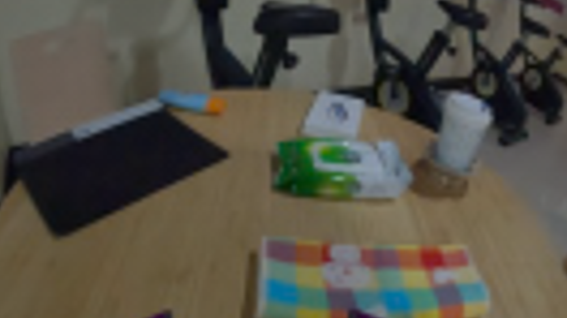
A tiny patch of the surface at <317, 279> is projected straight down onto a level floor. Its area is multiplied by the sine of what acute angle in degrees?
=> About 87°.
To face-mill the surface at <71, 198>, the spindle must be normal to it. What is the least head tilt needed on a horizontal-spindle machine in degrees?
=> About 86°.
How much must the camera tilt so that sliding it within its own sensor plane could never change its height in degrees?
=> About 58°.
